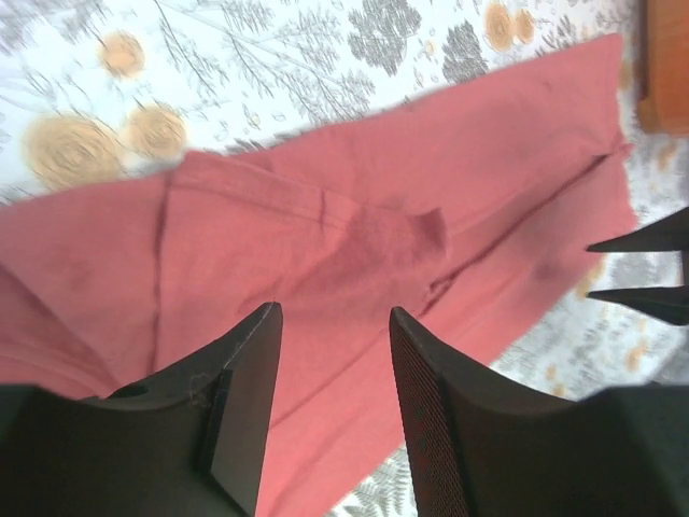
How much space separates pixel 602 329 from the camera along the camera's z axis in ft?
1.83

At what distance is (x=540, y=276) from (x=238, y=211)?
1.141ft

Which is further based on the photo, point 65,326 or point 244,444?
point 65,326

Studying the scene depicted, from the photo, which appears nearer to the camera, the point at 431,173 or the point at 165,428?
the point at 165,428

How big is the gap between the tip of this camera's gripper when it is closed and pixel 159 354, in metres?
0.12

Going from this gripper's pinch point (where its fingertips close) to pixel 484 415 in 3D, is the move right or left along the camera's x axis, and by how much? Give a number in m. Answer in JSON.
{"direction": "right", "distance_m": 0.021}

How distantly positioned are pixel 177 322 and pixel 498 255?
11.84 inches

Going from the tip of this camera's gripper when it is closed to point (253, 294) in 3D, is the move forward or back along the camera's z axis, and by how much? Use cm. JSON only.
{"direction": "forward", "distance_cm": 10.4}

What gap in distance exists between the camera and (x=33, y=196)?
19.3cm

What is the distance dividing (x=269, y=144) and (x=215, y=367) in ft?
0.64

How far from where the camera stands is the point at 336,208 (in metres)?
0.28

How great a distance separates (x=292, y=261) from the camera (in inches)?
10.78

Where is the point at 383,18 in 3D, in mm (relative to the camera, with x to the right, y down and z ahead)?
(34, -173, 298)

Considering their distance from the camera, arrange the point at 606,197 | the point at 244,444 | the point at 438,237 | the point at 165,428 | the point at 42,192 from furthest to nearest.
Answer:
1. the point at 606,197
2. the point at 438,237
3. the point at 42,192
4. the point at 244,444
5. the point at 165,428

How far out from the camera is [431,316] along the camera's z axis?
35.3 cm

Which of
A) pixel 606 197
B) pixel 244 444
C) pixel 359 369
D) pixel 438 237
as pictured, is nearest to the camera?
pixel 244 444

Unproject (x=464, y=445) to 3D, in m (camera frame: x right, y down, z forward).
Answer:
(0.019, 0.027, 0.062)

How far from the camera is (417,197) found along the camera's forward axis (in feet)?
1.09

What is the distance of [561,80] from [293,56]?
12.57 inches

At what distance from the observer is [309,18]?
26.5cm

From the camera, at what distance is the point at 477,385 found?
0.08 m

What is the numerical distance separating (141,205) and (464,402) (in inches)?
7.52

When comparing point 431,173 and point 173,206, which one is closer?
point 173,206

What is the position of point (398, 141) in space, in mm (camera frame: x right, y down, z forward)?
(47, -90, 315)

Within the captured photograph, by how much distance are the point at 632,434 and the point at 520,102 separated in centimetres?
43.0

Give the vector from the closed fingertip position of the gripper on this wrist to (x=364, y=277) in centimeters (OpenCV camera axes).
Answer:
(2.0, -0.8, 13.0)

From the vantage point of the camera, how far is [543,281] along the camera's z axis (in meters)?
0.46
